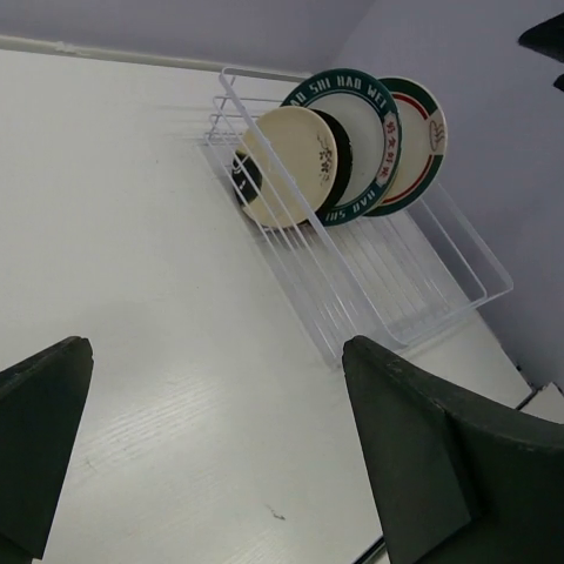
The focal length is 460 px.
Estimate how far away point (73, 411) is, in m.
0.133
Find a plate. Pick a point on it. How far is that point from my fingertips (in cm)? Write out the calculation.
Where the fingertips would meet: at (216, 339), depth ≈ 14.9 cm
Plate: at (423, 120), depth ≈ 58.2 cm
Ahead = object depth − fingertip depth = 58.2 − 14.9 = 43.3 cm
Right of the fingertips ≈ 24.7 cm
Down from the fingertips ≈ -23.1 cm
Total distance = √(ahead² + right² + down²) = √(43.3² + 24.7² + (-23.1)²) = 54.9 cm
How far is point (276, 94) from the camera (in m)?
0.839
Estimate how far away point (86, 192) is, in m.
0.509
